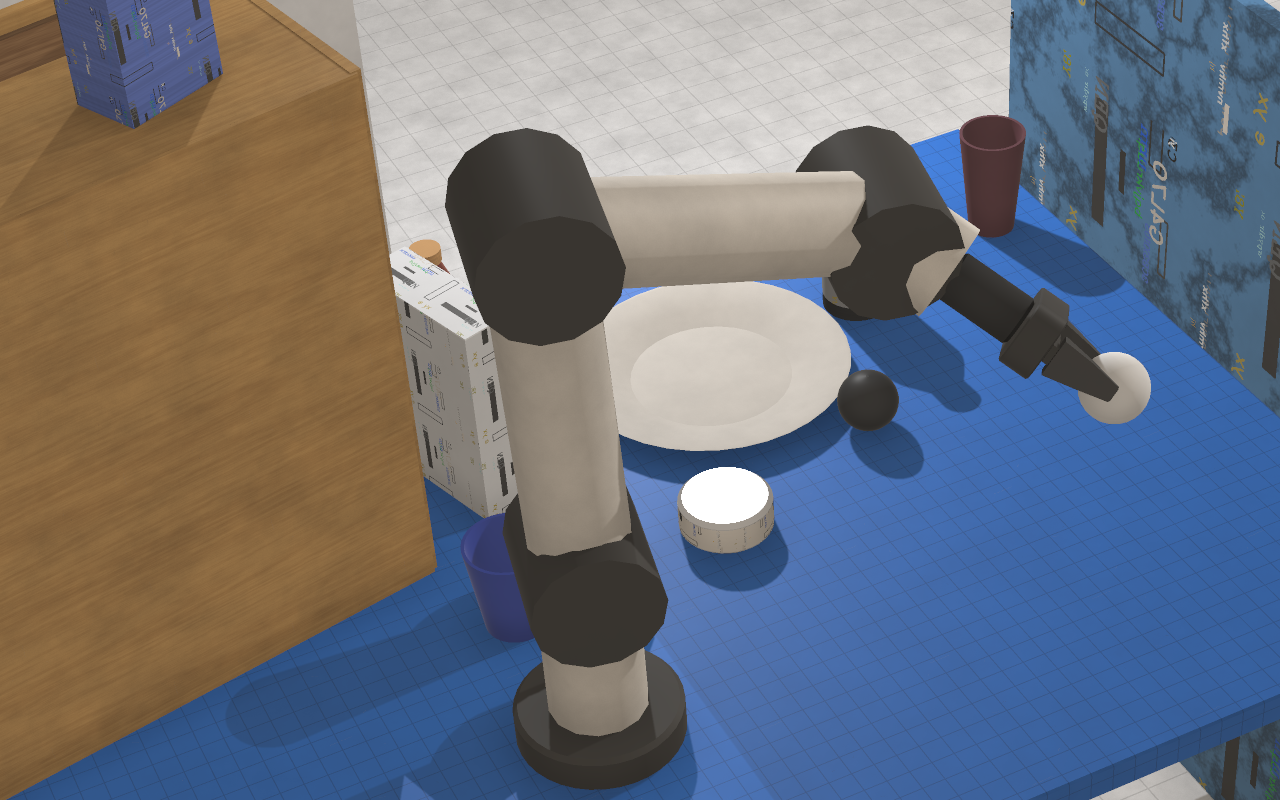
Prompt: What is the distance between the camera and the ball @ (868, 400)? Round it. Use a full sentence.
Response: The z-distance from the camera to the ball @ (868, 400) is 245 centimeters.

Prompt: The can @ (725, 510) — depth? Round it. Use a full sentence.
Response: The camera's distance to the can @ (725, 510) comes out to 236 centimeters.

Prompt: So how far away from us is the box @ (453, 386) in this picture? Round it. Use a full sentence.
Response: The box @ (453, 386) lies at roughly 235 centimeters from the camera.

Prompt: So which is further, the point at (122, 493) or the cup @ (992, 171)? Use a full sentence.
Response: Comparing how far the point at (122, 493) and the cup @ (992, 171) are from the camera, the farther is the cup @ (992, 171).

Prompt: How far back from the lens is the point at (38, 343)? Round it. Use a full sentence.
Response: Looking through the camera, the point at (38, 343) is about 199 centimeters away.

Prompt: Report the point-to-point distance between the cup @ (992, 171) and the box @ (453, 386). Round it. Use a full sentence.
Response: distance from the cup @ (992, 171) to the box @ (453, 386) is roughly 63 centimeters

